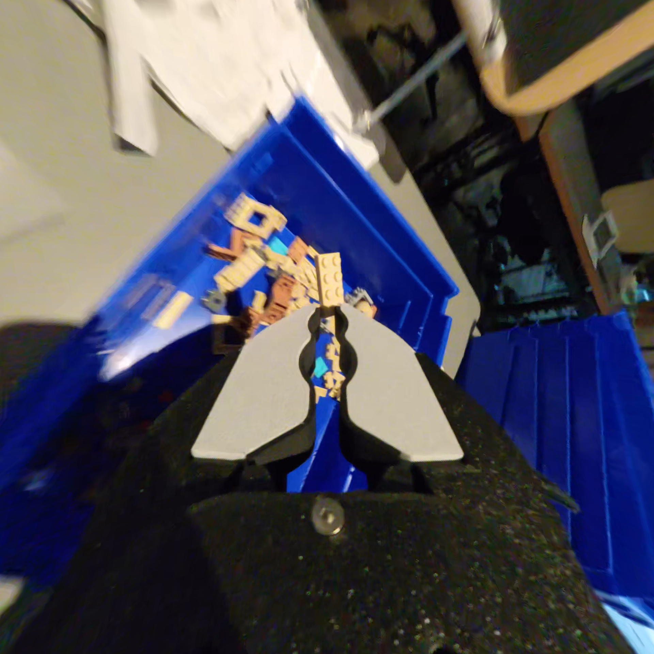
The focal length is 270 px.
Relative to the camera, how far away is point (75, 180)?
186 mm

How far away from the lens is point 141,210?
20.8 centimetres

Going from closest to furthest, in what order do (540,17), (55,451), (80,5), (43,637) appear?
(43,637) → (55,451) → (80,5) → (540,17)

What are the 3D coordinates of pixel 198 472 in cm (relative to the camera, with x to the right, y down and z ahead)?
(-2.8, 3.2, 6.0)

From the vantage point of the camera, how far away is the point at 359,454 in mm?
72

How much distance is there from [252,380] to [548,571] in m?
0.074

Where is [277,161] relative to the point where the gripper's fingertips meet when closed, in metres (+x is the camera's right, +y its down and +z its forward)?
(-0.039, -0.121, 0.073)

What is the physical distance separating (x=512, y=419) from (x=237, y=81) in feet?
1.515

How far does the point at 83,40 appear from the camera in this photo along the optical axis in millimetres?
198

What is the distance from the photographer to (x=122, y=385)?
0.183m

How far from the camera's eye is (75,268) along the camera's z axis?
0.181 m

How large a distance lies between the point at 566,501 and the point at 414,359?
25.4 centimetres

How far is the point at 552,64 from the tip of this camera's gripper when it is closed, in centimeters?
30.5

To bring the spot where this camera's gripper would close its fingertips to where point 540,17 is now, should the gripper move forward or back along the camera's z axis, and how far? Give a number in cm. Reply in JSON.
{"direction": "forward", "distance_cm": 8.1}

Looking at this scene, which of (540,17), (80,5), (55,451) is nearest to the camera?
(55,451)

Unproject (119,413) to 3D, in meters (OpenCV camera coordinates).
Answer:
(-0.136, 0.057, 0.181)

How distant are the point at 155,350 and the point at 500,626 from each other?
21.9cm

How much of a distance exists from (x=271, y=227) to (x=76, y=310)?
155mm

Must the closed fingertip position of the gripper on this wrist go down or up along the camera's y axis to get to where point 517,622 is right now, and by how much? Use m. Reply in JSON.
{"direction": "down", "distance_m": 0.052}

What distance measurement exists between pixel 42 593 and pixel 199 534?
0.691ft

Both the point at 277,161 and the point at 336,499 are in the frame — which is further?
the point at 277,161

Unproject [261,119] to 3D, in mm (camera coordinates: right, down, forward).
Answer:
(-66, -209, 276)

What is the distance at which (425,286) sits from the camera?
0.280 metres

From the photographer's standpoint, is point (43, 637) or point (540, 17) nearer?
point (43, 637)

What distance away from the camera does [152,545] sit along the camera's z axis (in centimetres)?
4.5

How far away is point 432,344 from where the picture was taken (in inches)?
9.95

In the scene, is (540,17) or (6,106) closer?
(6,106)
